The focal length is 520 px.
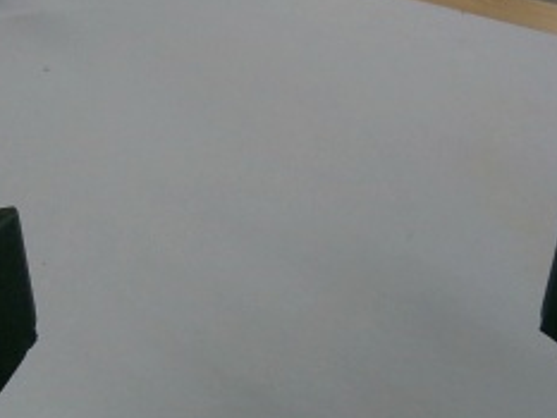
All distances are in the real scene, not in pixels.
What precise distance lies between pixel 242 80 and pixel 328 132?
6.4cm

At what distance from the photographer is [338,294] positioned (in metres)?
0.20

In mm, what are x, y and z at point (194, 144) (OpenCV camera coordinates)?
(-41, -31, 253)

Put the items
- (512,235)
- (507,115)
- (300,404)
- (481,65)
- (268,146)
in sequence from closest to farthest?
(300,404), (512,235), (268,146), (507,115), (481,65)

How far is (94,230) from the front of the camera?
0.21 metres

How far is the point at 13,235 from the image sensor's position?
78 millimetres

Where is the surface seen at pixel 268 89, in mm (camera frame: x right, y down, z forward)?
(-6, -65, 289)

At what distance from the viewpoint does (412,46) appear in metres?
0.33

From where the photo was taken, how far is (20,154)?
0.797ft

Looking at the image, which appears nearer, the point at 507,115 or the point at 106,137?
the point at 106,137

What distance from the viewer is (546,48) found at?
0.33 meters

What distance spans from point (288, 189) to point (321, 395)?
97mm

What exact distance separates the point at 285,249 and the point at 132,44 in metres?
0.18

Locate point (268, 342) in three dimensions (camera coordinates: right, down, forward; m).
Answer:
(-0.004, 0.047, 0.180)

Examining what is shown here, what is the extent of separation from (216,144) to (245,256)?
71 mm

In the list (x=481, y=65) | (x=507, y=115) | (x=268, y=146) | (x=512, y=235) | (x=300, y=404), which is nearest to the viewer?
(x=300, y=404)

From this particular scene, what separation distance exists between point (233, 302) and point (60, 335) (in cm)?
6.2

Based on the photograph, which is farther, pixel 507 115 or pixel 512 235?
pixel 507 115

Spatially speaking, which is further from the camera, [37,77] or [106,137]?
[37,77]

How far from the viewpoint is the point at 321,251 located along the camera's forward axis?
0.21 m

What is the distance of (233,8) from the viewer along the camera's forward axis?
1.168 ft

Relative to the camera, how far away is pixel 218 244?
0.21 metres

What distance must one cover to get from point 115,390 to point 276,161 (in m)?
0.13
